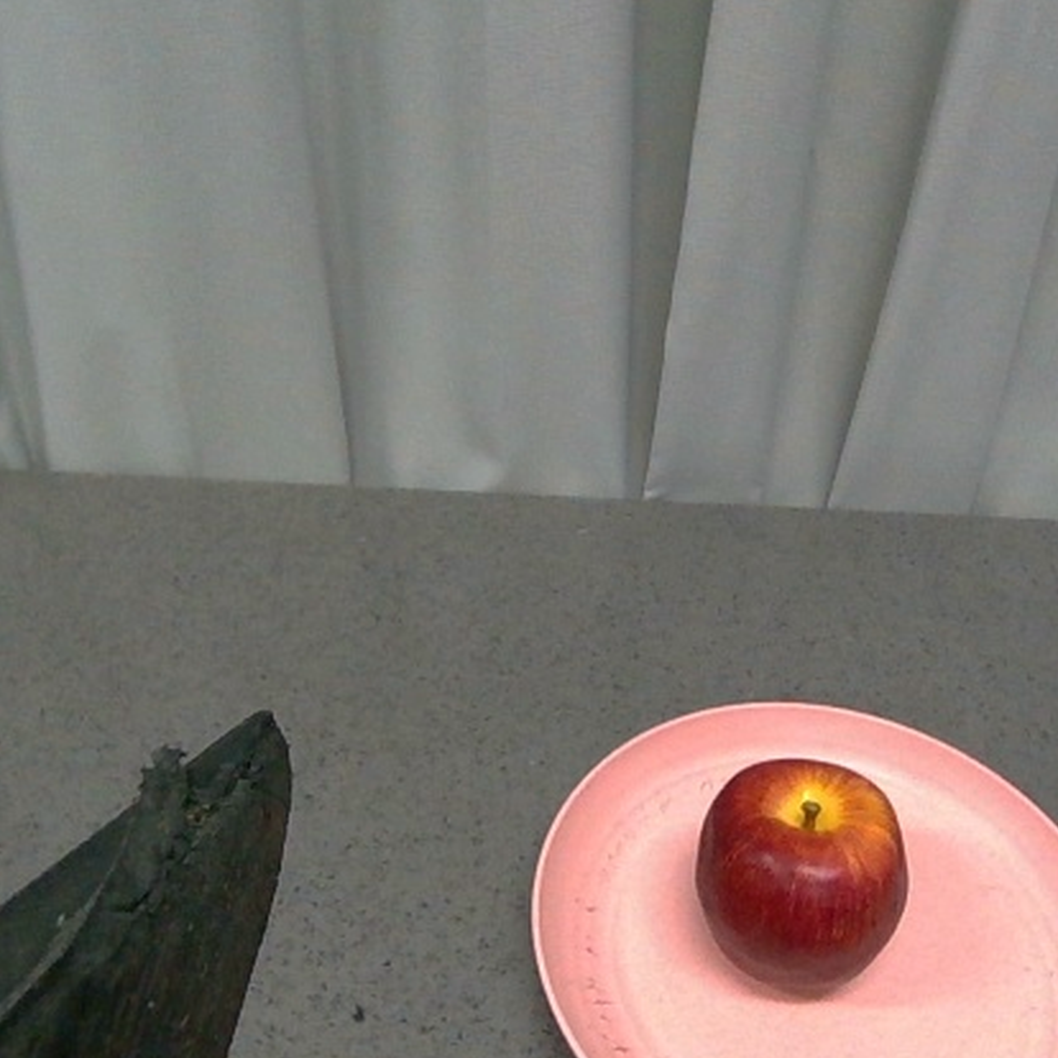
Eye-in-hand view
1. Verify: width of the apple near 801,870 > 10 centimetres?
nope
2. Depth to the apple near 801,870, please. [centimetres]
around 34.8 centimetres
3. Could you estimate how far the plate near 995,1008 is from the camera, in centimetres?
around 38.2 centimetres
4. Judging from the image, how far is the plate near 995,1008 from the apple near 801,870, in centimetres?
around 10.8 centimetres
